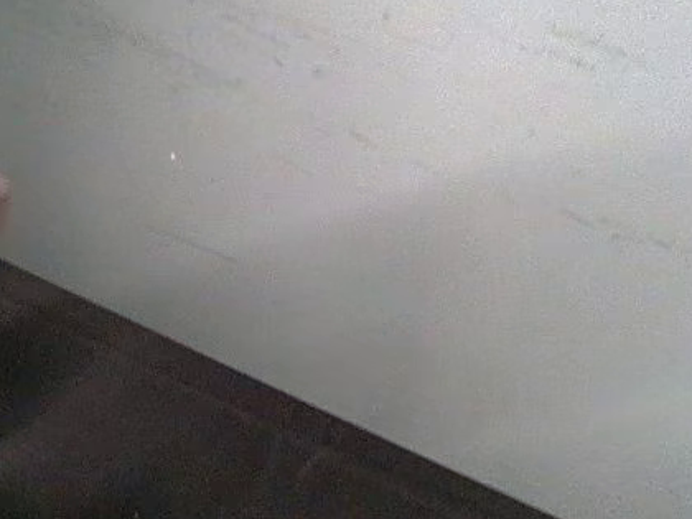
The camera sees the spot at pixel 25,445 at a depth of 303 millimetres.
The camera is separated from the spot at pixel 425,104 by 656 millimetres.
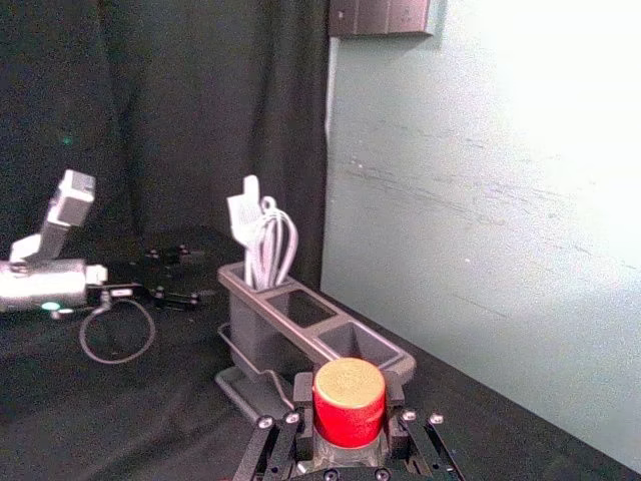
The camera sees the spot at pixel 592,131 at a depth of 629 millimetres.
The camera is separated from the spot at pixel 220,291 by 717 millimetres.
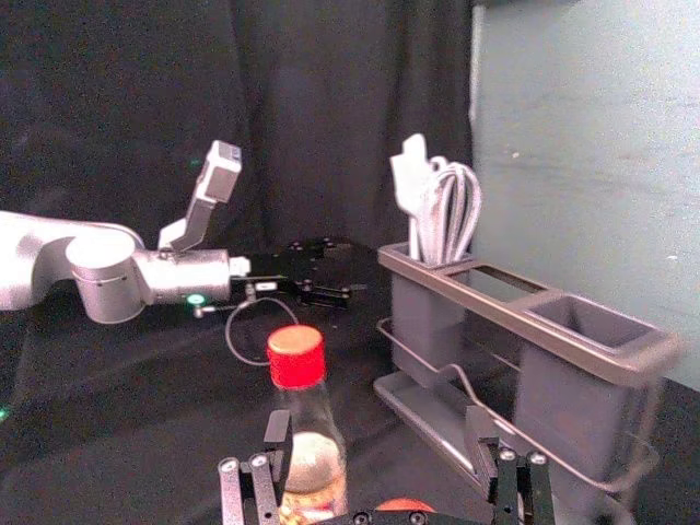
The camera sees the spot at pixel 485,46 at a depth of 897 millimetres.
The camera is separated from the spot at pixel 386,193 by 997 millimetres.
